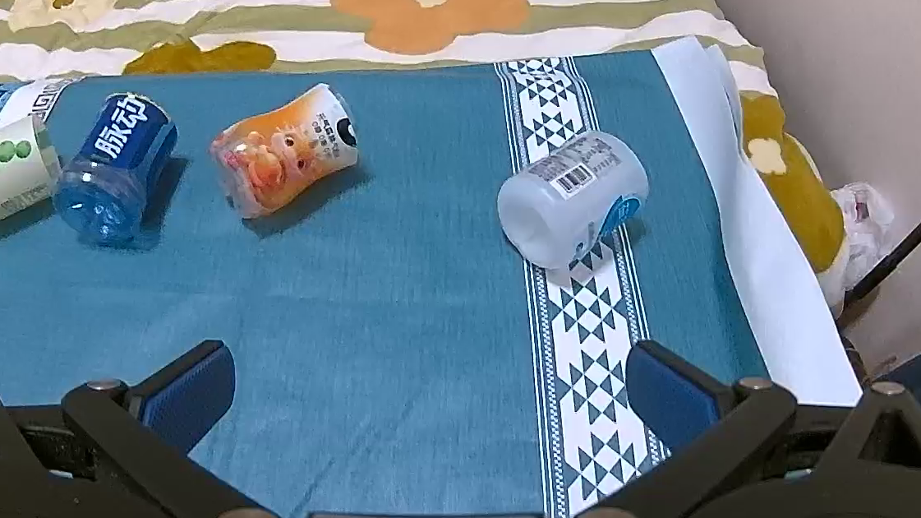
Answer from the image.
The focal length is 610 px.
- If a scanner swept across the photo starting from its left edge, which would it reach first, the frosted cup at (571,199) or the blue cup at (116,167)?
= the blue cup
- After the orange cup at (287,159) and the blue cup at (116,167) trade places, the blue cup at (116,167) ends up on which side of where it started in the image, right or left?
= right
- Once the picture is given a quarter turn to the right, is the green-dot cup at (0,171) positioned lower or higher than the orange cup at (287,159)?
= higher
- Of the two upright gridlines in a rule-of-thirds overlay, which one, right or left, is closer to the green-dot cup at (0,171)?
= left
